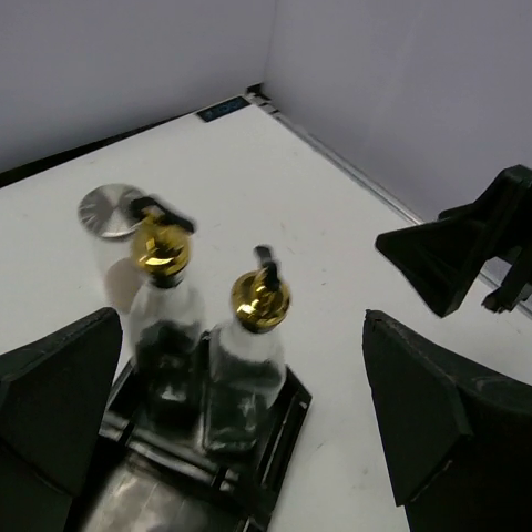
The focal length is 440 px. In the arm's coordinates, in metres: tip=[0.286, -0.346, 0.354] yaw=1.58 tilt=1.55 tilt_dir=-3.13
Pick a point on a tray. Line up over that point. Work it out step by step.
Tray: pixel (154, 481)
Going straight down, the gripper lands at: (199, 495)
Error right in the picture ≈ -0.043 m
Error up in the picture ≈ 0.017 m
Picture right, in the arm's axes = (cos(yaw), sin(yaw)) = (cos(1.58), sin(1.58)) = (-0.009, 1.000)
Picture up, in the arm's axes = (-sin(yaw), cos(yaw)) = (-1.000, -0.009)
Move = error right * picture right + error up * picture up = -0.043 * (-0.009, 1.000) + 0.017 * (-1.000, -0.009) = (-0.017, -0.043) m
Goal = tip + move = (0.286, -0.346) + (-0.017, -0.043) = (0.269, -0.389) m
Distance to move = sqrt((-0.017)^2 + (-0.043)^2) = 0.046 m
Already lined up (within 0.02 m)? 0.046 >= 0.02, so no
